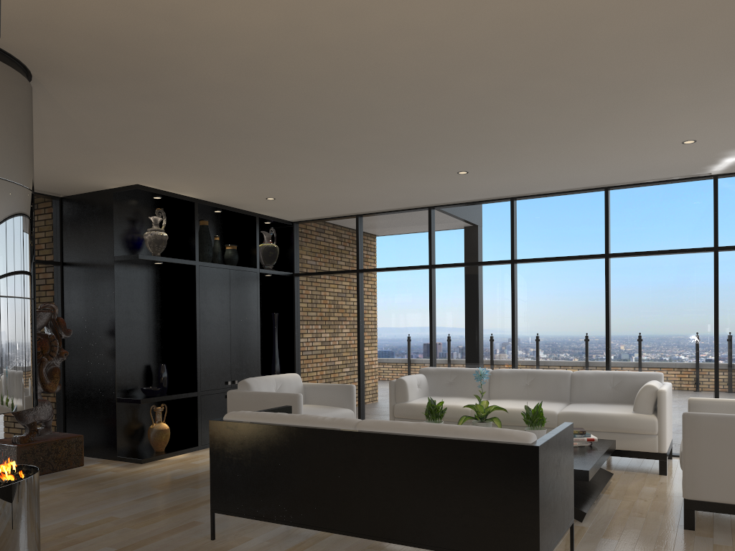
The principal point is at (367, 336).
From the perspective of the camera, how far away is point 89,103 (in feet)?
13.1

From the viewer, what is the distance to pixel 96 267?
647 cm

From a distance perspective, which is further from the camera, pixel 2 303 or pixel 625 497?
pixel 625 497

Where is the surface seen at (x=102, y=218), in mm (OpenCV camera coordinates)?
(-2686, -1193, 6418)

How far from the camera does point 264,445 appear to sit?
12.2 ft

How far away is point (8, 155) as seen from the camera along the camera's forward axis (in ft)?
10.6

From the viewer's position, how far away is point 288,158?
5321 millimetres

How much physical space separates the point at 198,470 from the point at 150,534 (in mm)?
1865

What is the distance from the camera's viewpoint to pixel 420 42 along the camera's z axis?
3183 mm

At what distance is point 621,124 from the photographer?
14.8ft

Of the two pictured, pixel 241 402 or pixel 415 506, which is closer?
pixel 415 506

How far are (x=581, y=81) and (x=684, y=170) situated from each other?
9.00 ft

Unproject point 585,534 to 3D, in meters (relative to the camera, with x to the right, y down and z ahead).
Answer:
(1.36, 1.24, 3.97)

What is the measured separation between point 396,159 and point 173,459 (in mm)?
3675

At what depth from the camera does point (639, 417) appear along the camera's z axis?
219 inches

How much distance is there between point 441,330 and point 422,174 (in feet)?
7.07

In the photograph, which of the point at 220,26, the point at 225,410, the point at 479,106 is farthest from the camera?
the point at 225,410

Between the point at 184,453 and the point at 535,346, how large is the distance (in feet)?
13.0

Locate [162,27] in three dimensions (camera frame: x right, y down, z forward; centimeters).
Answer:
(-97, -146, 299)

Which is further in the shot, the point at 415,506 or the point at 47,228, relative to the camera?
the point at 47,228

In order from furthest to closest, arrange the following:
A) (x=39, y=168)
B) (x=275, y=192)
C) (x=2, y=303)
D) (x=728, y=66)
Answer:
(x=275, y=192) → (x=39, y=168) → (x=728, y=66) → (x=2, y=303)

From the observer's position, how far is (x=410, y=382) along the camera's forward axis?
6.75 m

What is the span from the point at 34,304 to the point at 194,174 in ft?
8.80
